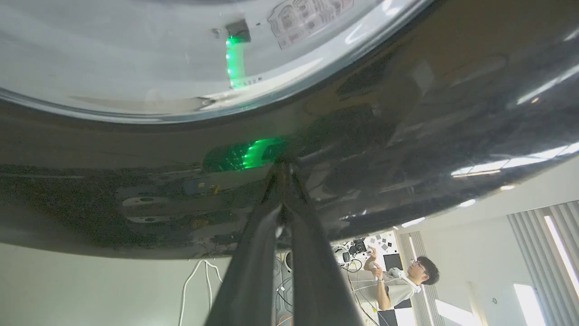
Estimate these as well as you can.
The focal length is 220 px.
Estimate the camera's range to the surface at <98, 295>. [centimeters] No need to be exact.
51 centimeters
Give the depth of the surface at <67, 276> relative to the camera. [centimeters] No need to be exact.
44 centimeters
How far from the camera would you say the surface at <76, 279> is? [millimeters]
463 millimeters
